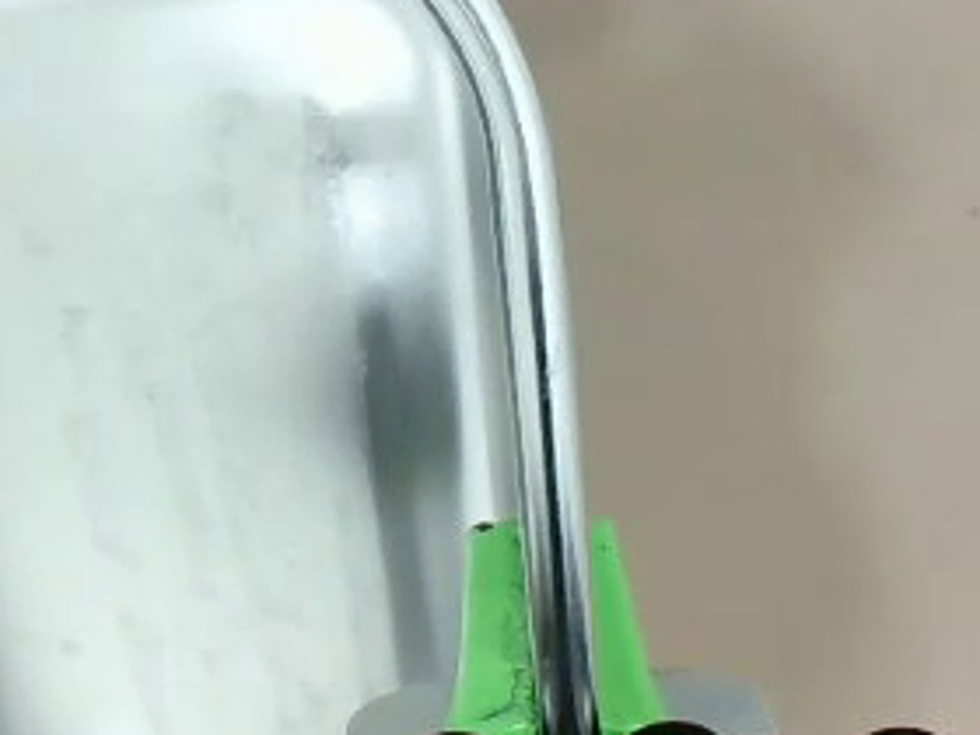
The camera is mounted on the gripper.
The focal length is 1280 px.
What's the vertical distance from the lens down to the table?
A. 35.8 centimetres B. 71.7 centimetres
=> A.
